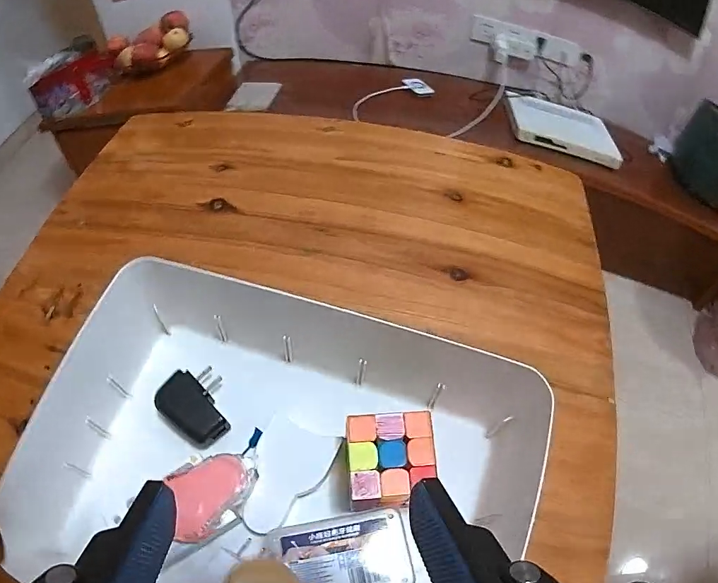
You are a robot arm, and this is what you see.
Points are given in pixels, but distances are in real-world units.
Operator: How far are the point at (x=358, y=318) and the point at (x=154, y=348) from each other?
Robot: 179 mm
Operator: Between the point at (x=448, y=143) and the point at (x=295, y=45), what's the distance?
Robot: 991 mm
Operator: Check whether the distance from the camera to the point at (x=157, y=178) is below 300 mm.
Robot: no
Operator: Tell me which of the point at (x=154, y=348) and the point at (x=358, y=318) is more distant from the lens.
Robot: the point at (x=154, y=348)
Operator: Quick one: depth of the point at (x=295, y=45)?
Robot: 1245 mm
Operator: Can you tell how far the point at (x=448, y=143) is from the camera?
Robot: 525 mm
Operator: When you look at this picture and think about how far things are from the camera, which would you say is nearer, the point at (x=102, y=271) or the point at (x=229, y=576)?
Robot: the point at (x=229, y=576)
